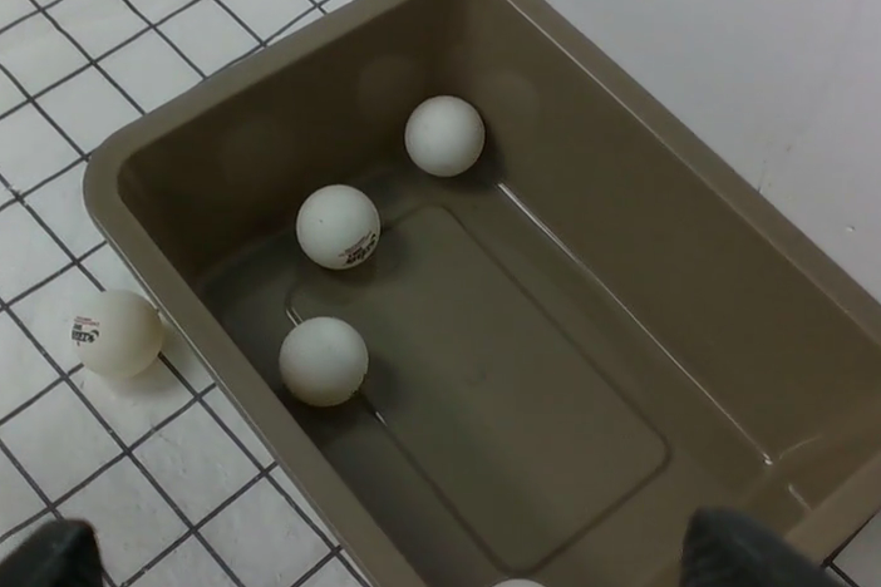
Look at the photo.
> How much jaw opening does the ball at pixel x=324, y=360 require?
approx. 0.039 m
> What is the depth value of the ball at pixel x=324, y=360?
approx. 0.503 m
